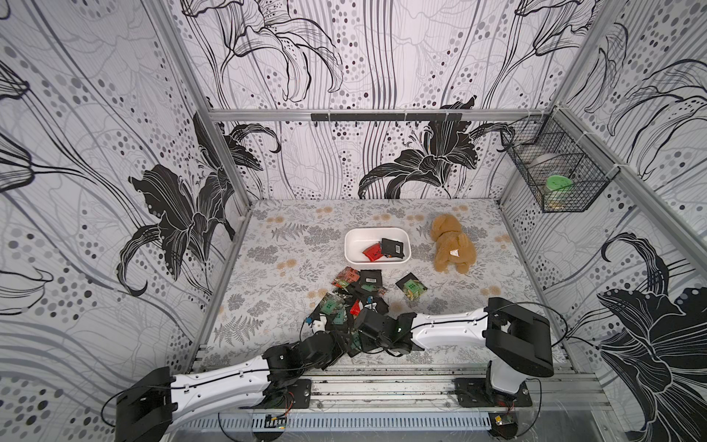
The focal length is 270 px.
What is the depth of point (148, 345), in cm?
71.8
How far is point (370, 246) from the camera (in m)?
1.053
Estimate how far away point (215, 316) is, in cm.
91.8
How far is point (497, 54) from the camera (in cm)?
81.7
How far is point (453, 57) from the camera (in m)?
0.820
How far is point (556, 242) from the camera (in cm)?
94.8
